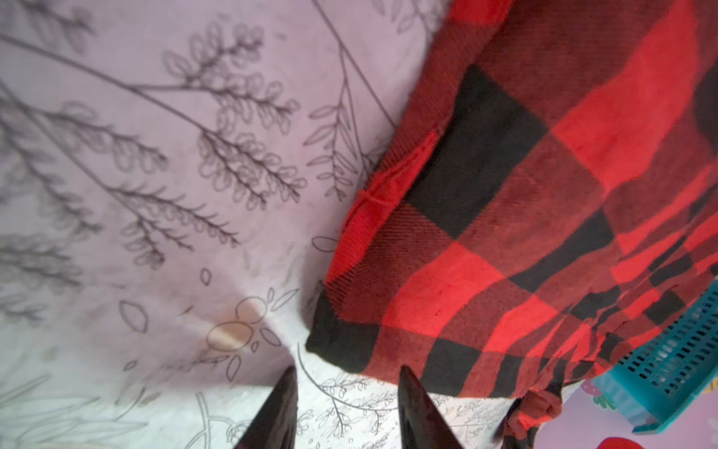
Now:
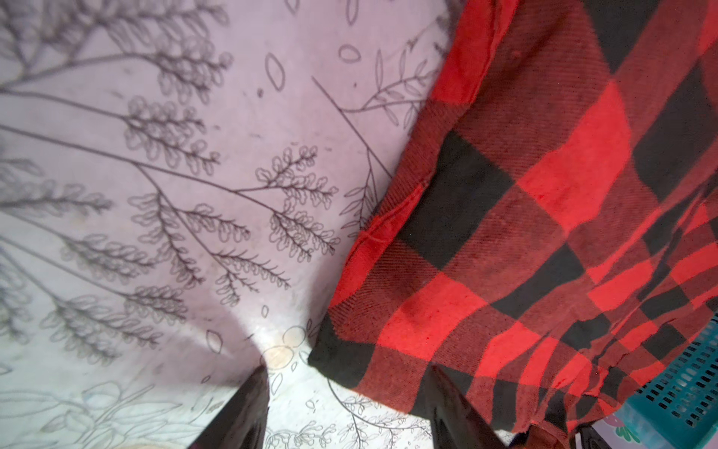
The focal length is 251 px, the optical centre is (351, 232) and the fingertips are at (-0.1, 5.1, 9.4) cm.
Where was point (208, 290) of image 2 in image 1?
[110, 243]
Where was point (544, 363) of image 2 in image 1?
[550, 335]
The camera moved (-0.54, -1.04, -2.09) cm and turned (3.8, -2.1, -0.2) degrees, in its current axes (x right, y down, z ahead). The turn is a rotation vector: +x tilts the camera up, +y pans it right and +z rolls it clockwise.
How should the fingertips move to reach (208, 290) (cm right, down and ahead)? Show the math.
Same point in image 1: (110, 243)
Lens distortion: small
Without the rotation = (110, 243) rotated by (-3.8, 2.1, 0.2) degrees = (126, 258)
Disparity in x = 126 − 208 = -82 px
Pixels from centre = 126 − 351 = -225 px
Depth = (focal length × move right − pixels from centre × move ahead) / disparity = (251 × (-0.54) − (-225) × (-2.09)) / (-82) = (-135.54 − 470.25) / (-82) = -605.79 / (-82) = 7.4 cm
Right of the camera = (x − centre x) × depth / focal length = (208 − 351) × 7.4 / 251 = -4.2 cm
Down from the camera = (y − centre y) × depth / focal length = (290 − 232) × 7.4 / 251 = 1.7 cm
From the fingertips = (right, down, depth) − fingertips = (-4.2, 1.7, 7.4) − (-0.1, 5.1, 9.4) = (-4.1, -3.4, -2.0) cm
Between the fingers? no
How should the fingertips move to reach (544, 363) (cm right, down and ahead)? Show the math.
Same point in image 1: (550, 335)
Lens distortion: small, but non-square pixels can throw off triangulation
Estimated depth ≈ 20.6 cm
Right of the camera ≈ 16.0 cm
Down from the camera ≈ 10.1 cm
From the fingertips = (right, down, depth) − fingertips = (16.0, 10.1, 20.6) − (-0.1, 5.1, 9.4) = (16.1, 5.0, 11.2) cm
Between the fingers? no
